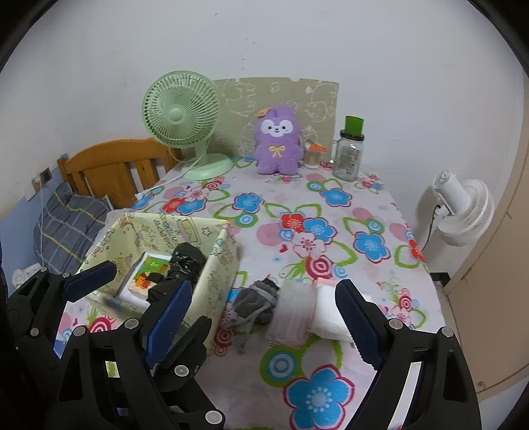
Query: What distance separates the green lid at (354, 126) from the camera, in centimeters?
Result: 45.7 centimeters
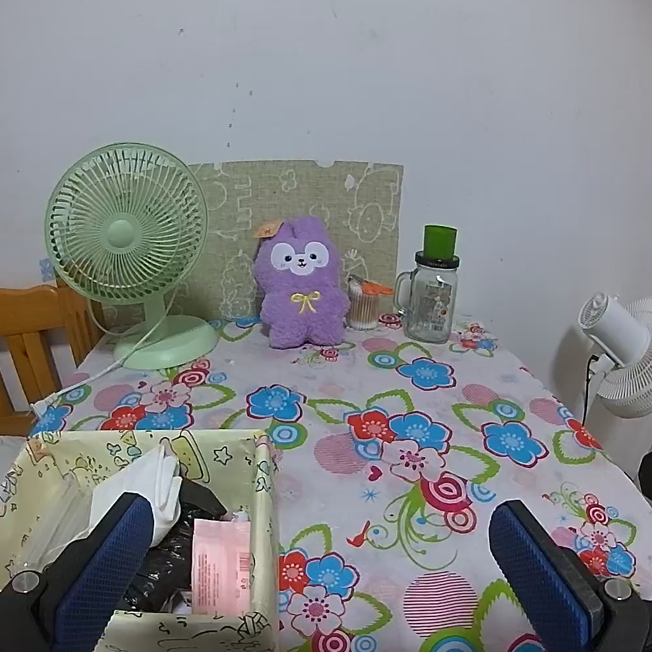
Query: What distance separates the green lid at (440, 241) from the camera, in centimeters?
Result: 57.8 centimeters
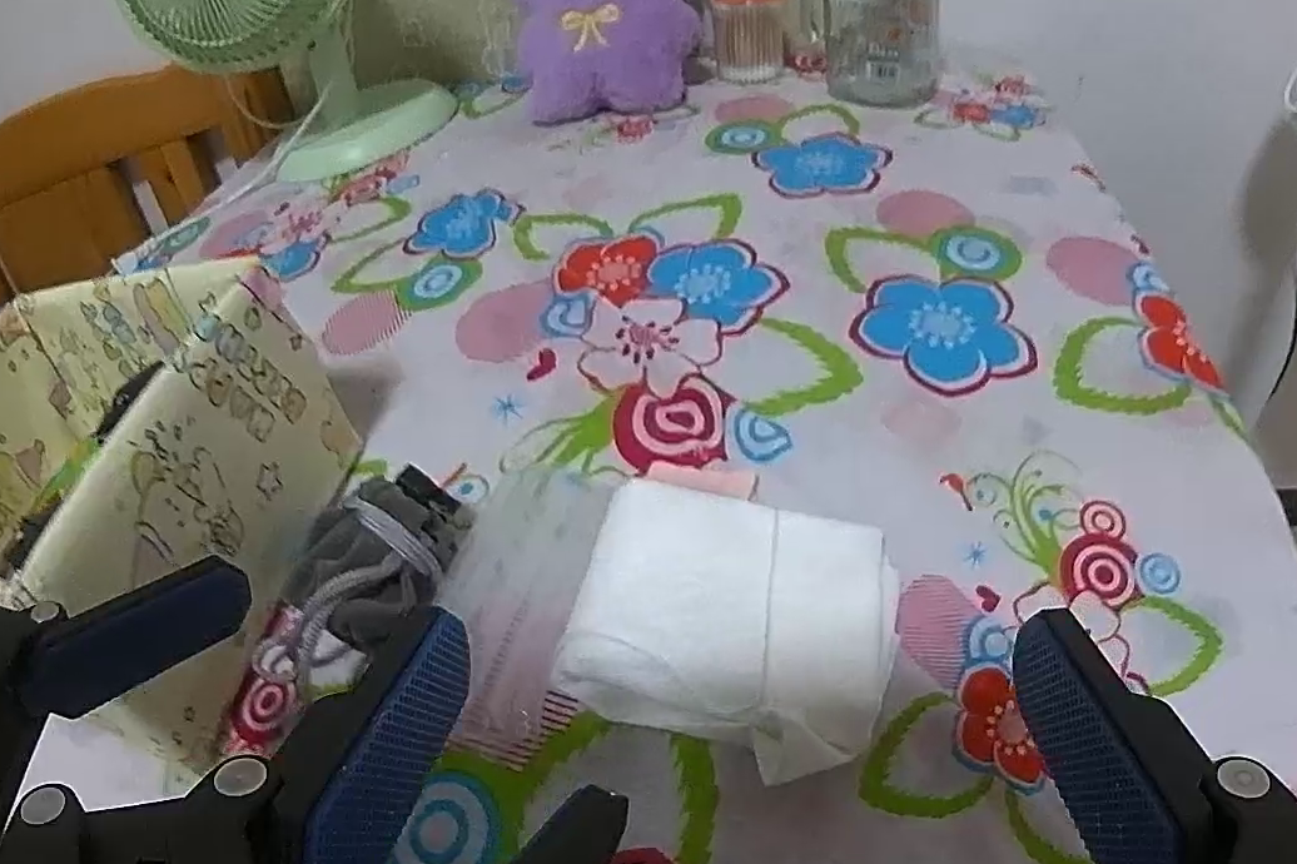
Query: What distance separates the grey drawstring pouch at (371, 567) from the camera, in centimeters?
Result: 21.2 centimeters
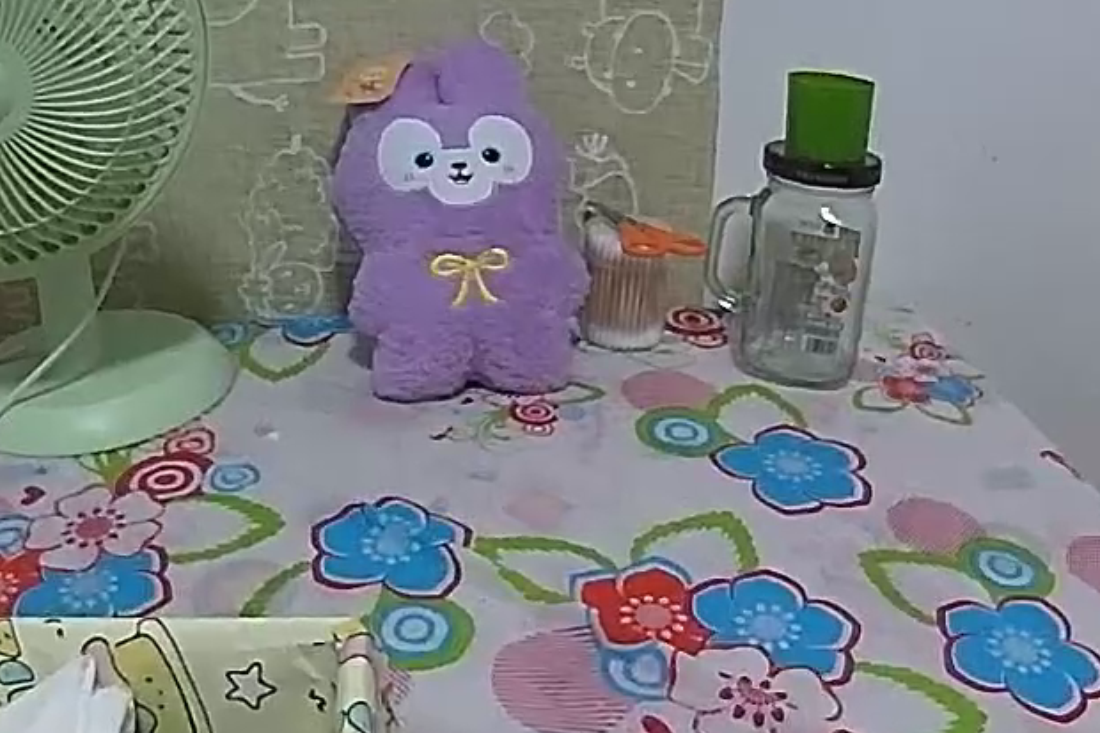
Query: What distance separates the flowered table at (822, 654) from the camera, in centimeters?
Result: 42.8 centimeters
